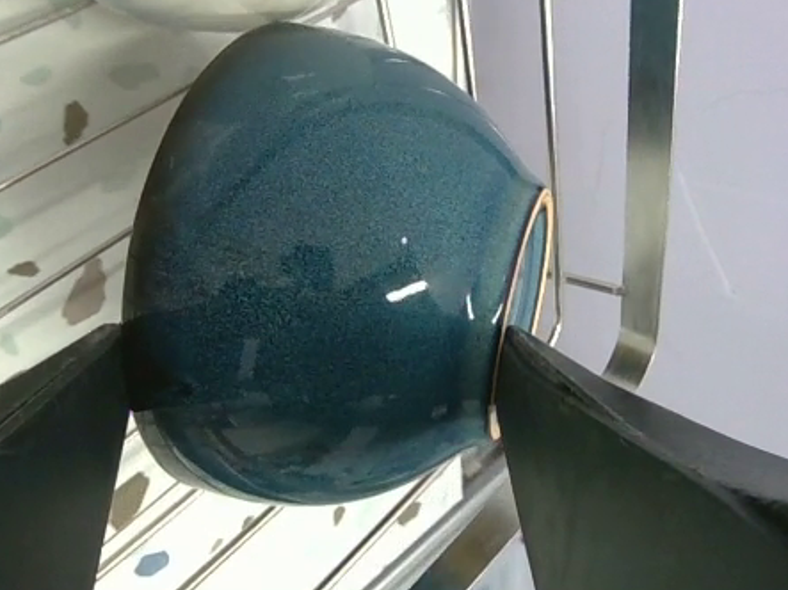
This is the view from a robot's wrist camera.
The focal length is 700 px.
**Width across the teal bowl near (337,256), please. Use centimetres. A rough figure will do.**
approx. 9 cm

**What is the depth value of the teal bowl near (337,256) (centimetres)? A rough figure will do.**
approx. 12 cm

